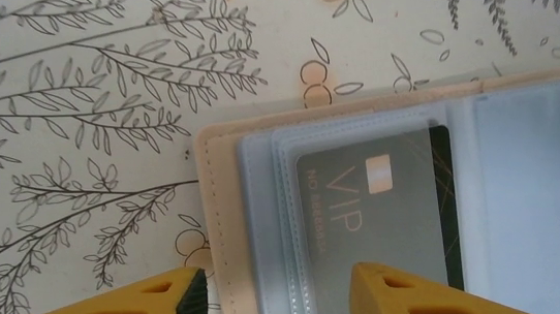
Question: The open card holder at <532, 185> or the dark card at <372, 195>: which one is nearer the fingertips? Tell me briefly.
Answer: The dark card is closer.

